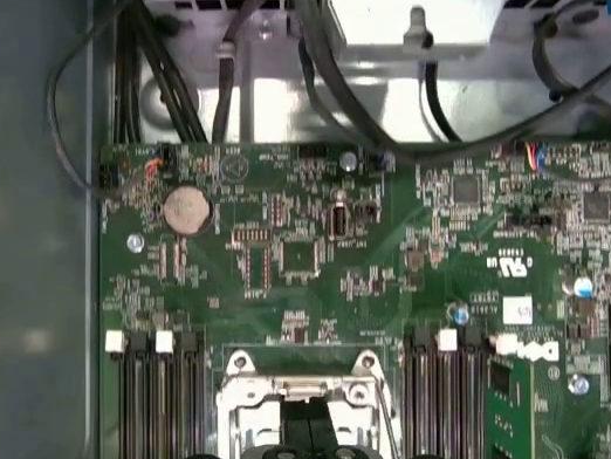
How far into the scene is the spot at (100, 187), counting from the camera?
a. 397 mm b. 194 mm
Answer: b
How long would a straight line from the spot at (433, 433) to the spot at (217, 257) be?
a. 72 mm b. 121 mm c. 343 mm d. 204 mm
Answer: b
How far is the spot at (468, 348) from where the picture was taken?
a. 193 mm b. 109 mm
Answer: a
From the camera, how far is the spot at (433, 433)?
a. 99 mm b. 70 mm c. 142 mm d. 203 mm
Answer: d
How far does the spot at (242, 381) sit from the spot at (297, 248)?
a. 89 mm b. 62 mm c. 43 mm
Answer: b
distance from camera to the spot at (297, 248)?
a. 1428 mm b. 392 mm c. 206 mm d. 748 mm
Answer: c
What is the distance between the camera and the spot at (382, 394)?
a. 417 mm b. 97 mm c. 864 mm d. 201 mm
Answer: d
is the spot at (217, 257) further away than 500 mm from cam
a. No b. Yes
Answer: a
